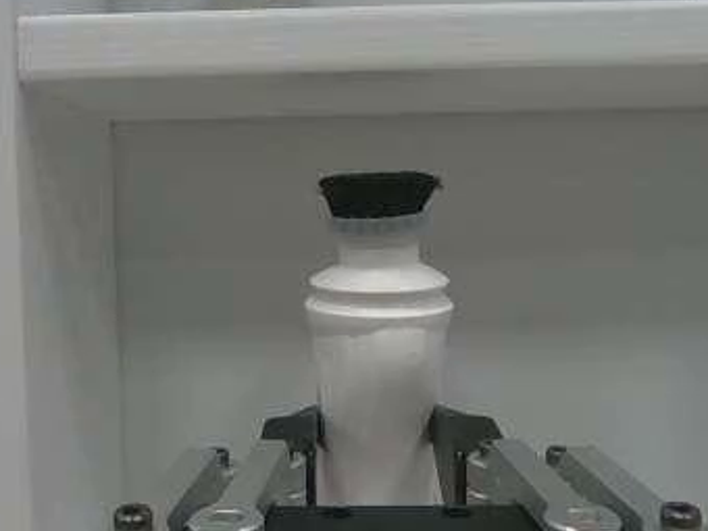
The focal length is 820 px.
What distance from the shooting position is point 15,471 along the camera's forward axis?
8.44 inches

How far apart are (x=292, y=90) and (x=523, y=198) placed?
0.111 metres

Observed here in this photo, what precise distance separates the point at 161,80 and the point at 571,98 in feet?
0.455

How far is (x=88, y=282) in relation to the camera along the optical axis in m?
0.270

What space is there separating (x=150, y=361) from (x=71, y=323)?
6.1 cm

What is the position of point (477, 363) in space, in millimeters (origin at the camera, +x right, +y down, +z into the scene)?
(47, 37, 314)

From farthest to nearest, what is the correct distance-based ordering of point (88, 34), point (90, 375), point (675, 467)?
point (675, 467)
point (90, 375)
point (88, 34)

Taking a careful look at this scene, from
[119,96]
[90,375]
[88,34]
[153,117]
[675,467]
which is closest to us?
[88,34]

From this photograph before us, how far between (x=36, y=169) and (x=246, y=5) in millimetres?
89

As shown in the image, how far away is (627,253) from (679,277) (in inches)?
0.87

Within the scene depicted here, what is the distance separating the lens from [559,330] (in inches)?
12.36

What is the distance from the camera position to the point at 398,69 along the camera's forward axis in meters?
0.214

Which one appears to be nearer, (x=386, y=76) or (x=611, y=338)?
(x=386, y=76)

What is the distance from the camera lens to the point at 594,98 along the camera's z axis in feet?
0.913

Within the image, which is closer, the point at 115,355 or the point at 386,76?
the point at 386,76

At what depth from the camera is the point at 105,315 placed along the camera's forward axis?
28.9cm

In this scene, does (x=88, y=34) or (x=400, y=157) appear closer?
(x=88, y=34)

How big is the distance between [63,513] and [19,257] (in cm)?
8.0

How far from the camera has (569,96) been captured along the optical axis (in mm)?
271

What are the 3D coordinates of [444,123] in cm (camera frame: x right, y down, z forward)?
(3.4, -5.3, 30.8)

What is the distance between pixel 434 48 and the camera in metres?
0.212

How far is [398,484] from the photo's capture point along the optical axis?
0.223 m

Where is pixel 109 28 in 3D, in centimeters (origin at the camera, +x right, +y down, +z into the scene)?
(-6.4, -6.2, 21.1)
